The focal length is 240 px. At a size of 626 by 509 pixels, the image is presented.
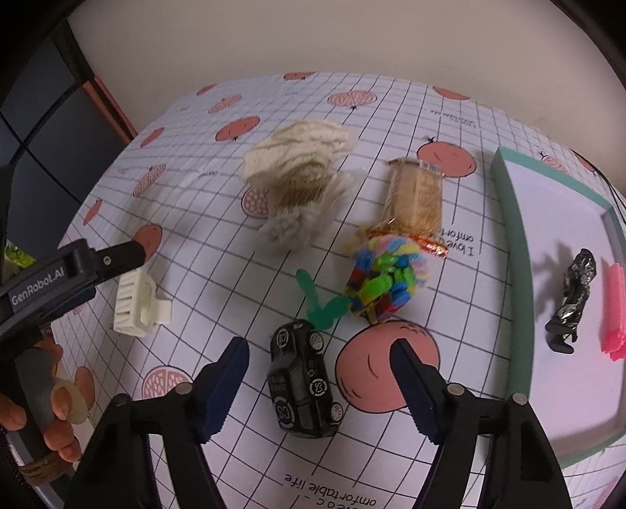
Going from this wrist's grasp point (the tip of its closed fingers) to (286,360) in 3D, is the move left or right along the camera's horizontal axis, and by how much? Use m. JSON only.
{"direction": "left", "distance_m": 0.018}

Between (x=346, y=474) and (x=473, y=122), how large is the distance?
0.422 m

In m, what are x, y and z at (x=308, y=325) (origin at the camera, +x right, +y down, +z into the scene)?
(-0.005, 0.028, 0.138)

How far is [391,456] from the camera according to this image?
122mm

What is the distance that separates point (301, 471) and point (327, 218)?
0.187m

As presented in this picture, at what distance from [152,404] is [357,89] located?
0.440 metres

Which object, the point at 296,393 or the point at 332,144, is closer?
the point at 296,393

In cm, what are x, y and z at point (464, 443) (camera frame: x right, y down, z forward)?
(4.0, 4.6, 4.5)

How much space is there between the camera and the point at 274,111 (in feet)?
0.996

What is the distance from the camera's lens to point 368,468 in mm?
120

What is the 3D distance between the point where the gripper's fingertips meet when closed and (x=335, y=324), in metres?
0.038

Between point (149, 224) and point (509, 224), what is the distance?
395 millimetres

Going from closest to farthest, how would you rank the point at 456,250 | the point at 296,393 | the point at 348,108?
the point at 296,393 < the point at 456,250 < the point at 348,108

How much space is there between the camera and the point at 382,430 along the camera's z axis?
0.428 ft

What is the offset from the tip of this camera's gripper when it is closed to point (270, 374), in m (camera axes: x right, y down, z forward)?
(-0.029, 0.020, 0.001)

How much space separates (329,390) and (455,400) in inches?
2.97

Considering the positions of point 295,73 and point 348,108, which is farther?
point 295,73

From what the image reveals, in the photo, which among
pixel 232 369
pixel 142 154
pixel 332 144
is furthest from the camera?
pixel 142 154

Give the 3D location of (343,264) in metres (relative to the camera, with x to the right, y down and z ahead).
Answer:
(0.020, -0.009, 0.182)

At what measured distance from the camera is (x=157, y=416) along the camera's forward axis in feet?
0.185

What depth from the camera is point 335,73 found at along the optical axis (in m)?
0.341

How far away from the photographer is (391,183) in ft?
0.609

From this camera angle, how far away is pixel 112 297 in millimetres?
217

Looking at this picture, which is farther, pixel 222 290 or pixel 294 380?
pixel 222 290

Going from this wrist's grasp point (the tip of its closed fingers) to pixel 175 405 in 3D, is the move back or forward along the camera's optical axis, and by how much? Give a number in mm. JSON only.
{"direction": "back", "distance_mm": 67}

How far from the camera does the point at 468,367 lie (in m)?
0.136

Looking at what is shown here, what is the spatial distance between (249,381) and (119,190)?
438 millimetres
